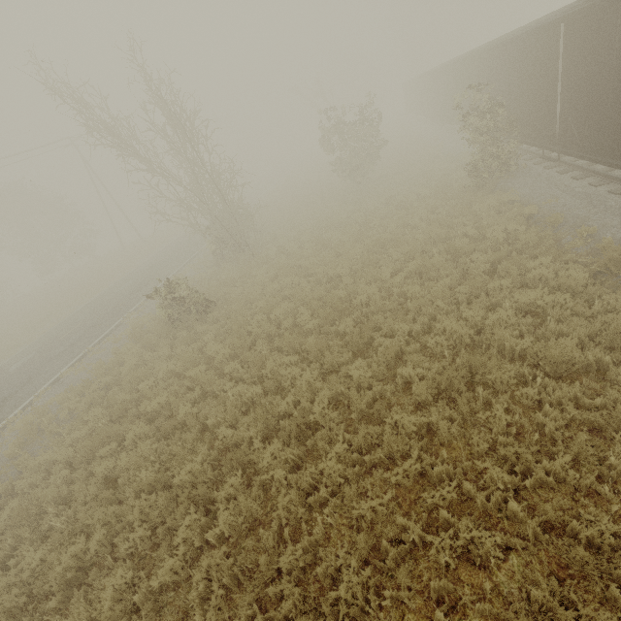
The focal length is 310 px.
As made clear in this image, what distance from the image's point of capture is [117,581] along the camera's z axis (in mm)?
5027

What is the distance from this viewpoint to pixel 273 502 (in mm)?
5777

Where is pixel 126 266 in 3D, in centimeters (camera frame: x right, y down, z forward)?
(-1703, -409, 2877)

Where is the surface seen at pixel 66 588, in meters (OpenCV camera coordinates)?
(-4.38, 4.99, 5.58)

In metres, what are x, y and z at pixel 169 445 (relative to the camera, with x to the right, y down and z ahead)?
(-3.60, 3.46, 7.93)

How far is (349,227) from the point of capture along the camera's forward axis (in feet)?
50.9

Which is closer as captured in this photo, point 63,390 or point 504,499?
point 504,499

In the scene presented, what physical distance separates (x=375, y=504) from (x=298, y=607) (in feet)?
5.19

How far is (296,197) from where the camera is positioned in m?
28.6

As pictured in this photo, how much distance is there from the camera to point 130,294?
65.1 feet

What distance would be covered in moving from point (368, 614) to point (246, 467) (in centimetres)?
321

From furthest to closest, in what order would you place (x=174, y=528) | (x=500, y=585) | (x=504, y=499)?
1. (x=174, y=528)
2. (x=504, y=499)
3. (x=500, y=585)

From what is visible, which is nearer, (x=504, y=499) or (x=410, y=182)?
(x=504, y=499)

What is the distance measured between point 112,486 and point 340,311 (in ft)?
24.3

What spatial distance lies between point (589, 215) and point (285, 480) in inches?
431

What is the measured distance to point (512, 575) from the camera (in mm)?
3914

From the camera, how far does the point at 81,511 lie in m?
6.55

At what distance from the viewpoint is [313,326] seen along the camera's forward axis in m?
9.75

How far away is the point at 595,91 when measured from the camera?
832 cm

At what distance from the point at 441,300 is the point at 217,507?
23.6 ft

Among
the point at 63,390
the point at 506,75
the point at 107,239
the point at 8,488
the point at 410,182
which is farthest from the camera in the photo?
the point at 107,239

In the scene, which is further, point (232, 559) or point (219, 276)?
point (219, 276)

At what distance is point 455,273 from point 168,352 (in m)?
10.4
